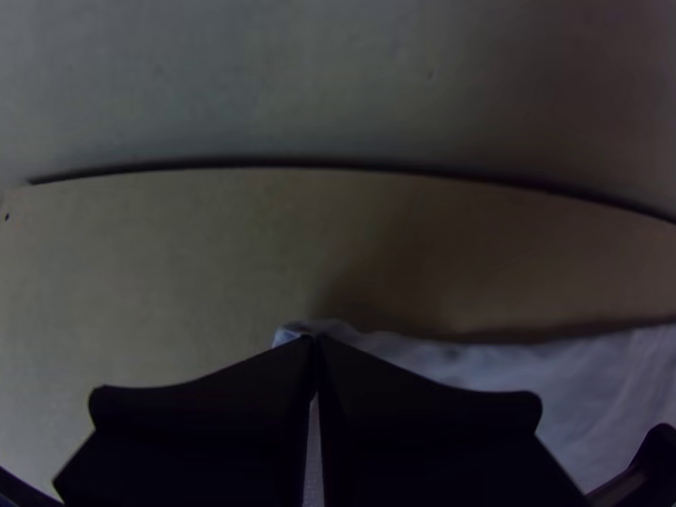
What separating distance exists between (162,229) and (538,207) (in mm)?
234

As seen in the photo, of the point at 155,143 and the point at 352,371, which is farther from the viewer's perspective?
the point at 155,143

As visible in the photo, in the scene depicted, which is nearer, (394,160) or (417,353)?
(417,353)

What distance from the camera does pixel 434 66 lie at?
118 mm

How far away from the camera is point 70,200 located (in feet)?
0.620

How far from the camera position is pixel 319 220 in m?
0.175

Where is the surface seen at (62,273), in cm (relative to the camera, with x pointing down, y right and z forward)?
(1.4, -19.4, 16.8)

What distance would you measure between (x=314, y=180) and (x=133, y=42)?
12.6 cm

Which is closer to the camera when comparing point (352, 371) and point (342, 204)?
point (352, 371)

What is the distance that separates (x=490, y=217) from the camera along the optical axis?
0.571 ft

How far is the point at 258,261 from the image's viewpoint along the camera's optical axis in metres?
0.168

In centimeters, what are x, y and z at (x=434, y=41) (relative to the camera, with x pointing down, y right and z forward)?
(-8.5, 4.0, 10.6)

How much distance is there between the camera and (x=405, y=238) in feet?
0.560

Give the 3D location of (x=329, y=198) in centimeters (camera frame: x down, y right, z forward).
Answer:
(-3.1, -0.5, 18.0)

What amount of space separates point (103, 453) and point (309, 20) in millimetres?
141

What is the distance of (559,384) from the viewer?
0.136 metres

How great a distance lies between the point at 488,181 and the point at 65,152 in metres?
0.304

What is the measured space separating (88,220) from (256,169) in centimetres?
13.2

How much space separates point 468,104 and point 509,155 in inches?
1.98

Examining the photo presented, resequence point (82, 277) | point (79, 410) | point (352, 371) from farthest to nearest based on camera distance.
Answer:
point (82, 277) > point (79, 410) > point (352, 371)

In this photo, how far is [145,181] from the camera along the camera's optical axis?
19.0cm

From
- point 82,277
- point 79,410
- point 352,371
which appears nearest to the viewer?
point 352,371

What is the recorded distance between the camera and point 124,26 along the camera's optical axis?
0.302 ft
